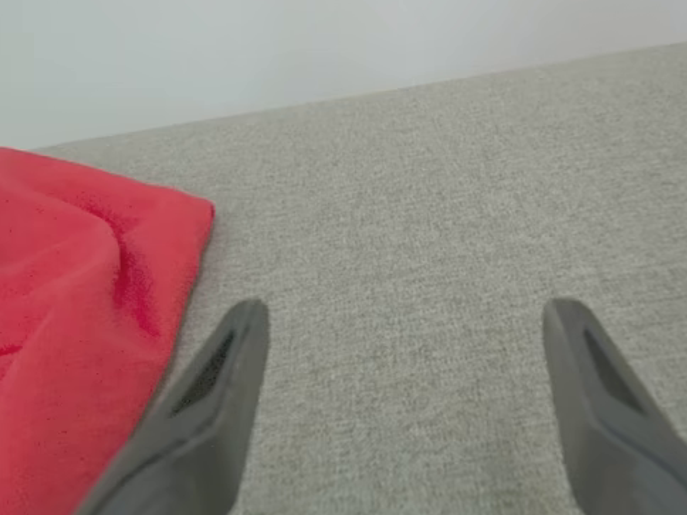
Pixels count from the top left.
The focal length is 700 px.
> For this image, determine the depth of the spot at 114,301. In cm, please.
Around 18.1 cm.
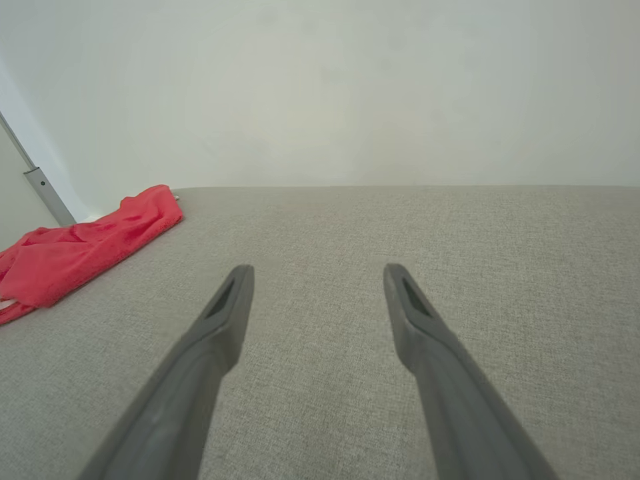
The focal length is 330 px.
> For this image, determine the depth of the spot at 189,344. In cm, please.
Around 7.6 cm.
